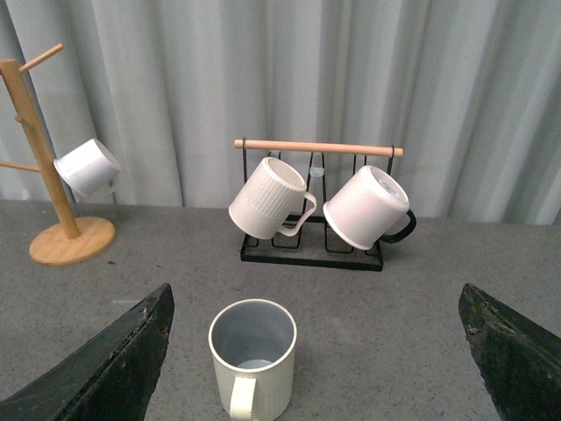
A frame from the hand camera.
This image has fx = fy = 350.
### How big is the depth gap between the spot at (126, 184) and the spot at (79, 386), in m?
0.622

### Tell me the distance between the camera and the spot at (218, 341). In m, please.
0.340

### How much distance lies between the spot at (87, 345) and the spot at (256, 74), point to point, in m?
0.569

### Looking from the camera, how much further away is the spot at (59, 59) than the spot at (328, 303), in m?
0.076

